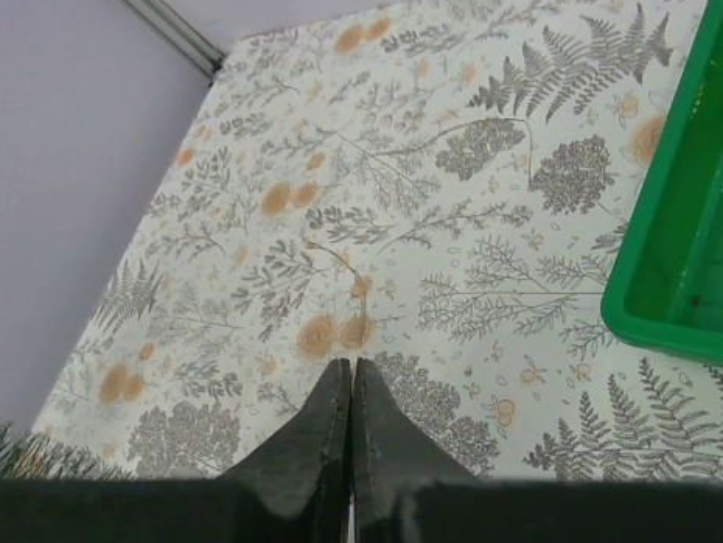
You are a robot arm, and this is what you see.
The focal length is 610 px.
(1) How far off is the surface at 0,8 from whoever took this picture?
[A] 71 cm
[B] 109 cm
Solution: A
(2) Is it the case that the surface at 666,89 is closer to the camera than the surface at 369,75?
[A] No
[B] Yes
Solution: B
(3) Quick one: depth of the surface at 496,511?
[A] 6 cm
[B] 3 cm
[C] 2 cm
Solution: B
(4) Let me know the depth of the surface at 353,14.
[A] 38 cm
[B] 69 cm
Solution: B
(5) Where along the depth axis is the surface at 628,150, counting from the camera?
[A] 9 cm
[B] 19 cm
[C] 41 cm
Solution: C
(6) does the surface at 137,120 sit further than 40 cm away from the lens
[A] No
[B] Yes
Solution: B
